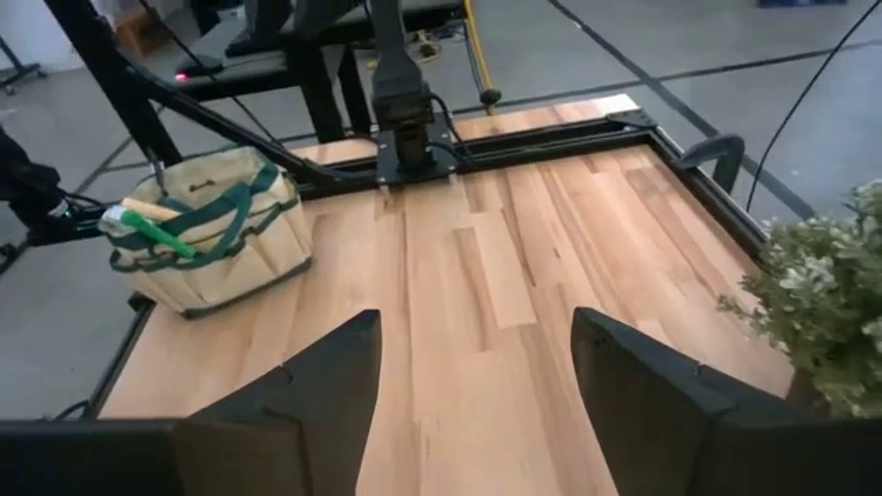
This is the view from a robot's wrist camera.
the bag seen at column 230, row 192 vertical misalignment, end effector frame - down: 5.1 cm
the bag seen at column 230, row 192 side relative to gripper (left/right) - left
